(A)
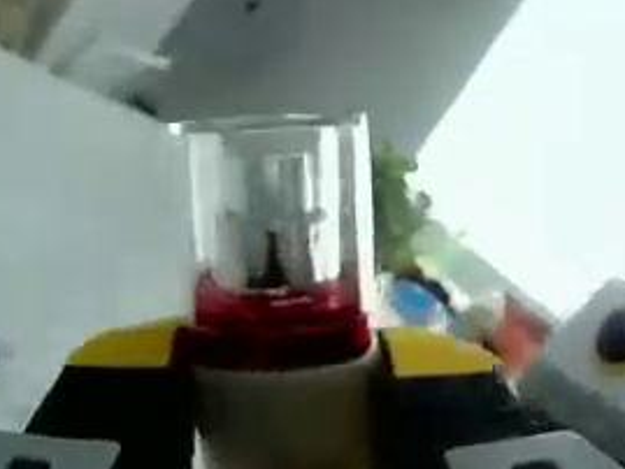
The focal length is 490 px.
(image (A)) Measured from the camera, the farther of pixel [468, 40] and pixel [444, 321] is pixel [468, 40].
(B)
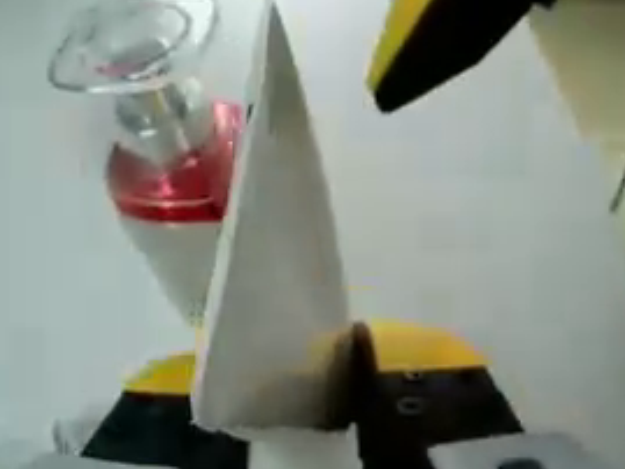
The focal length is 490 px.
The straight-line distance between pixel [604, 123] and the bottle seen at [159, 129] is 1.66 m.
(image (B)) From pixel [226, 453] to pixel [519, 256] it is 0.21 m.
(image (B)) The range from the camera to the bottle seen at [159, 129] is 0.11 m.
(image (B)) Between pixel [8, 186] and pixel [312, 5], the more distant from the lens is pixel [312, 5].
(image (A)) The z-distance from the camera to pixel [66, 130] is 0.86 m.
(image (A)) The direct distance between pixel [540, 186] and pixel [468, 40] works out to 0.94 m.
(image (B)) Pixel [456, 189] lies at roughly 0.28 m from the camera.
